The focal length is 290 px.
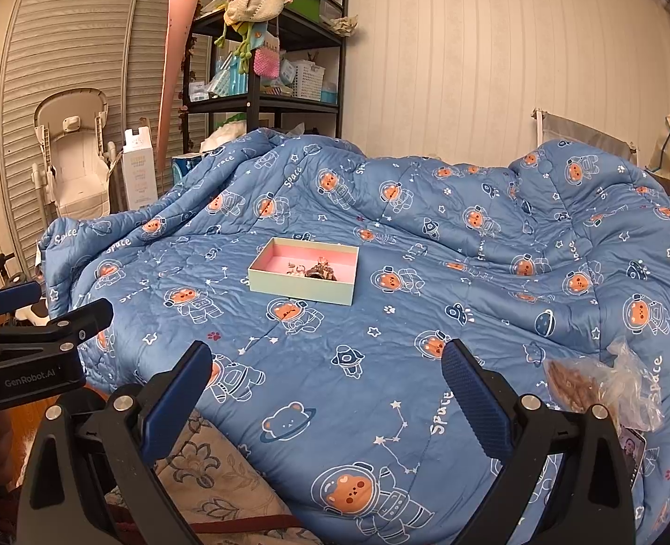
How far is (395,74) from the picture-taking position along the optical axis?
1318 millimetres

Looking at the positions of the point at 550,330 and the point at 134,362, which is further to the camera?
the point at 550,330

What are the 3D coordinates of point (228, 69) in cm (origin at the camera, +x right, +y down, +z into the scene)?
(-48.5, -93.0, 101.5)

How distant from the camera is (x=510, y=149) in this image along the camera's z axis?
1.206 m

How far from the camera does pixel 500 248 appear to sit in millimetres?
664

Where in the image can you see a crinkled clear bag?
(607, 388)

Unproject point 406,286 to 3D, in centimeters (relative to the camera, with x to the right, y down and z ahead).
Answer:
(14.7, 2.8, 57.7)

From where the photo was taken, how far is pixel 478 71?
1.099 meters

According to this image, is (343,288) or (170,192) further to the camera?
(170,192)

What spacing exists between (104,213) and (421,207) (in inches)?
60.94

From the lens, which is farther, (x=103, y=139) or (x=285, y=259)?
(x=103, y=139)

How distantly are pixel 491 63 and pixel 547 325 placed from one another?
55.16 inches

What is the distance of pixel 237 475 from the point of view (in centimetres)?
22.2

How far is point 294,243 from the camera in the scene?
25.16 inches

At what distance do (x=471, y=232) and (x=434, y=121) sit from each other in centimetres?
95.5

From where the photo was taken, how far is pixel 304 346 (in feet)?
1.366

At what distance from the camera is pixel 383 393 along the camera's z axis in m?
0.346

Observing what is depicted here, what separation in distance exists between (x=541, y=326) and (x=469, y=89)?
133.6 centimetres
